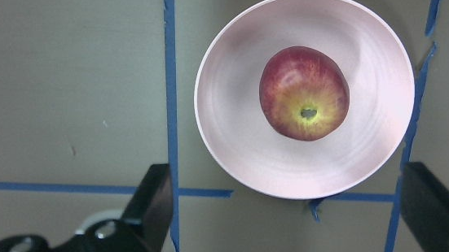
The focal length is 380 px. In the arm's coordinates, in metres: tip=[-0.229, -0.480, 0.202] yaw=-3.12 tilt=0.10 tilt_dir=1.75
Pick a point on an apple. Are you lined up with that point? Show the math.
Apple: pixel (304, 89)
Going straight down, the gripper lands at: (273, 77)
Gap right in the image ~ 0.023 m
Gap up in the image ~ -0.006 m
Image right, in the arm's axes = (cos(yaw), sin(yaw)) = (cos(-3.12), sin(-3.12)) = (-1.000, -0.022)
Image up, in the arm's axes = (-sin(yaw), cos(yaw)) = (0.022, -1.000)
Move = gap right * image right + gap up * image up = 0.023 * (-1.000, -0.022) + (-0.006) * (0.022, -1.000) = (-0.023, 0.005) m
Target = tip + move = (-0.229, -0.480) + (-0.023, 0.005) = (-0.252, -0.475) m
Length of the move = sqrt((-0.023)**2 + 0.005**2) = 0.024 m
Lined up (within 0.02 m)? 0.024 >= 0.02, so no
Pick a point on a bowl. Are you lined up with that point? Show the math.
Bowl: pixel (280, 166)
Going straight down, the gripper lands at: (273, 77)
Gap right in the image ~ 0.009 m
Gap up in the image ~ -0.108 m
Image right, in the arm's axes = (cos(yaw), sin(yaw)) = (cos(-3.12), sin(-3.12)) = (-1.000, -0.022)
Image up, in the arm's axes = (-sin(yaw), cos(yaw)) = (0.022, -1.000)
Move = gap right * image right + gap up * image up = 0.009 * (-1.000, -0.022) + (-0.108) * (0.022, -1.000) = (-0.011, 0.108) m
Target = tip + move = (-0.229, -0.480) + (-0.011, 0.108) = (-0.240, -0.372) m
Length of the move = sqrt((-0.011)**2 + 0.108**2) = 0.109 m
Lined up (within 0.02 m)? 0.109 >= 0.02, so no
